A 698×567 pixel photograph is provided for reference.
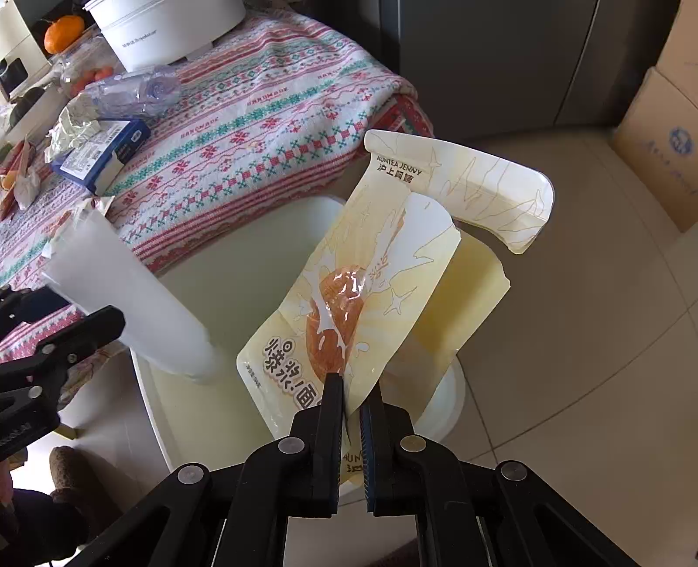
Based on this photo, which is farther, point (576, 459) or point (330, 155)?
point (576, 459)

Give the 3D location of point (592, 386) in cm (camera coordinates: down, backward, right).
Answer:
(15.5, -42.4, 40.8)

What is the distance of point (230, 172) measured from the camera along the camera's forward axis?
0.217 m

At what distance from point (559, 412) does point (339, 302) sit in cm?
49.0

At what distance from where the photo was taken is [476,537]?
3.8cm

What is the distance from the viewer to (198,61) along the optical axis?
32.7cm

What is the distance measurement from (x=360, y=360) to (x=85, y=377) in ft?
1.094

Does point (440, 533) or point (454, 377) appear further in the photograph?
point (454, 377)

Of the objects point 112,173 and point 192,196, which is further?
point 112,173

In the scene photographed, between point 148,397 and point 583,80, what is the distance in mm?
904

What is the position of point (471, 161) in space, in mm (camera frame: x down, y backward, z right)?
(-40, -87, 36)

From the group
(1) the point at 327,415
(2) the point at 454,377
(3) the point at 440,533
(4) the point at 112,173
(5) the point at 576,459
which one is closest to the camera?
(3) the point at 440,533

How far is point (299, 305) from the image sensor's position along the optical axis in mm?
131

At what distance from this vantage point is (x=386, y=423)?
7.5cm

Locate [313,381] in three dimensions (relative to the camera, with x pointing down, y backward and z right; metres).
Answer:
(0.033, -0.119, -0.014)

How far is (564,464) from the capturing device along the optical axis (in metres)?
0.384

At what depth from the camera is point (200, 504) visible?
4.6 cm

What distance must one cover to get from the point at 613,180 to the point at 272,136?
0.822m

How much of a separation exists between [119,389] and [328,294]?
59.4 cm

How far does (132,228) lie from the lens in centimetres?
21.3

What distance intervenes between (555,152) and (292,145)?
70.3 cm

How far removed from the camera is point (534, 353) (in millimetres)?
455

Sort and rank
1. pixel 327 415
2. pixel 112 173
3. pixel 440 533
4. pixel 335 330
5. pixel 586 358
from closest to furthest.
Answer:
pixel 440 533 → pixel 327 415 → pixel 335 330 → pixel 112 173 → pixel 586 358
